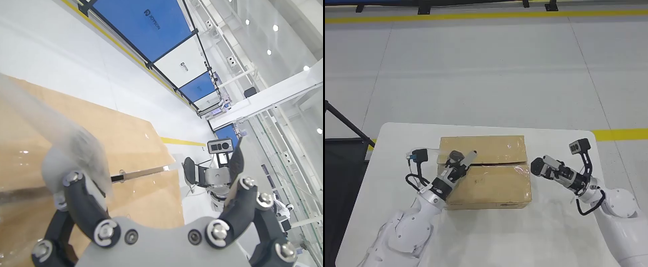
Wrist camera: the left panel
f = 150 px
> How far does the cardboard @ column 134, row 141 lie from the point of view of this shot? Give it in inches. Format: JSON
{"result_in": 10.2}
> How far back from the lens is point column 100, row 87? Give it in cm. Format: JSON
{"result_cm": 151.0}
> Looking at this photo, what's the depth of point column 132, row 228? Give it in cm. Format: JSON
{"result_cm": 6.2}
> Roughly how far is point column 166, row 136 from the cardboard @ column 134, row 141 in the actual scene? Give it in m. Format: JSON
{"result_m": 2.208}
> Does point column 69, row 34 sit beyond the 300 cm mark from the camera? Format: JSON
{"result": false}
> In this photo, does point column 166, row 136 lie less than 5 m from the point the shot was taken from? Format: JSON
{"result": true}
